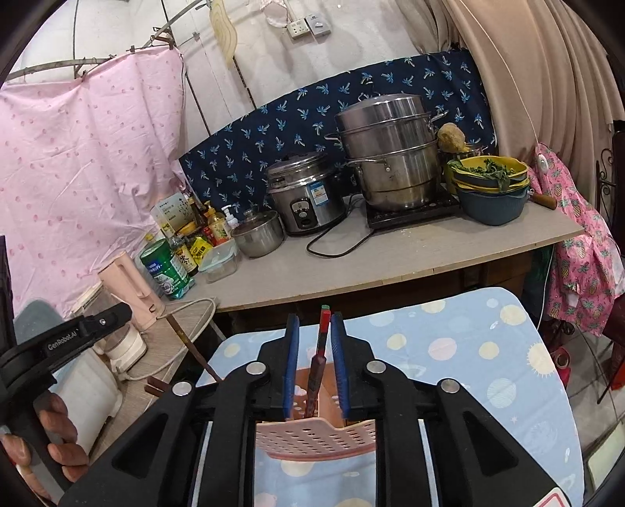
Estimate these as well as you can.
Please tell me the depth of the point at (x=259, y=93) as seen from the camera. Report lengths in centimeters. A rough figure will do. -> 91 centimeters.
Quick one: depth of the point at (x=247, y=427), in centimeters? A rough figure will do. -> 5 centimeters.
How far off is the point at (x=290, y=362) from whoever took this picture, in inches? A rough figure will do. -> 3 inches.
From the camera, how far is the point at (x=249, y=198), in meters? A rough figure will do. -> 1.15 meters.
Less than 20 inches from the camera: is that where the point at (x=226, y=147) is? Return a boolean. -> False
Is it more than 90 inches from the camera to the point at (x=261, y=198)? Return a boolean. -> False
